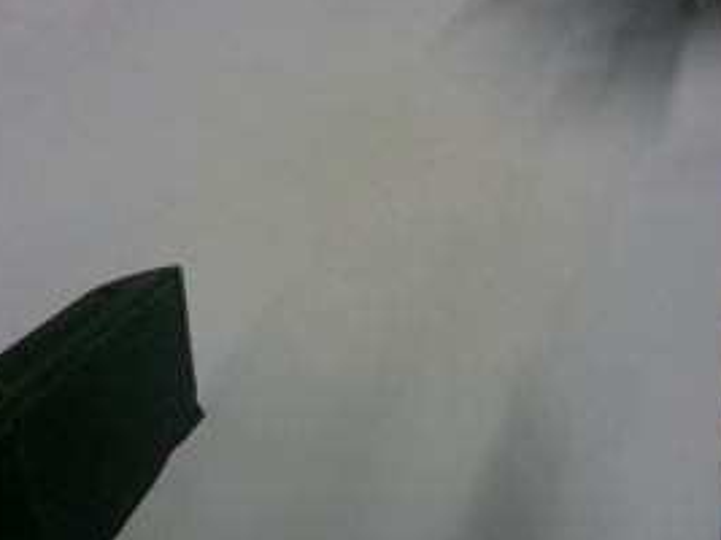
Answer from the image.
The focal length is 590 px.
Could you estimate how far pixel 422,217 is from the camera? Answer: About 253 millimetres.
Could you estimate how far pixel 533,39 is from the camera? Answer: About 334 millimetres.
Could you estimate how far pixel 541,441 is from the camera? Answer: About 190 millimetres.
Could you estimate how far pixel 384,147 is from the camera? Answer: About 282 millimetres.
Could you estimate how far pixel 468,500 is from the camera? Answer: About 180 millimetres.
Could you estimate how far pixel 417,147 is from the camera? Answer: About 281 millimetres.
